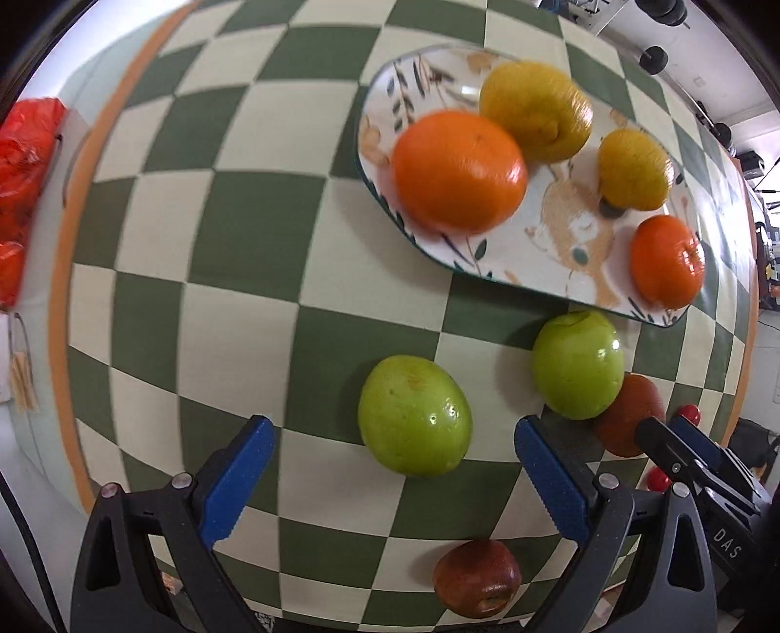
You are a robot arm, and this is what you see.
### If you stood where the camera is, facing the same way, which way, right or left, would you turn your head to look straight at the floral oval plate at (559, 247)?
Right.

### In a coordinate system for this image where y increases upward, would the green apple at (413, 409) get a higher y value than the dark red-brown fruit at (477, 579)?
Yes.

